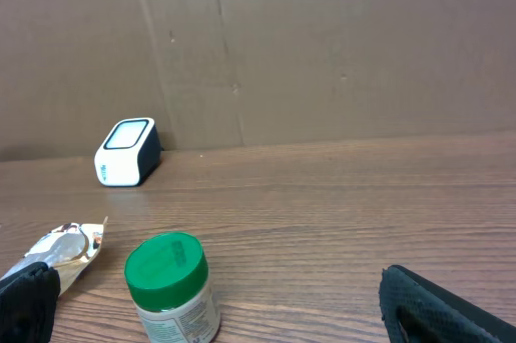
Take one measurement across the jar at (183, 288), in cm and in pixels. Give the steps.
Physical span ≈ 6.0 cm
Opposite edges: (134, 301), (210, 281)
Span in pixels = sqrt((210 - 134)^2 + (301 - 281)^2) = 79 px
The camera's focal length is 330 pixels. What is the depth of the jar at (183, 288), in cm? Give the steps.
Distance from the camera = focal length * physical span / span in pixels = 330 * 6.0 / 79 = 25.1 cm
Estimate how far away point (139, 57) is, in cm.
63.5
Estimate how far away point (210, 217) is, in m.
0.453
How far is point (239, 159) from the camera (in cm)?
60.6
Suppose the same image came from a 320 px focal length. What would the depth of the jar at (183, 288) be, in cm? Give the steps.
Distance from the camera = focal length * physical span / span in pixels = 320 * 6.0 / 79 = 24.3 cm
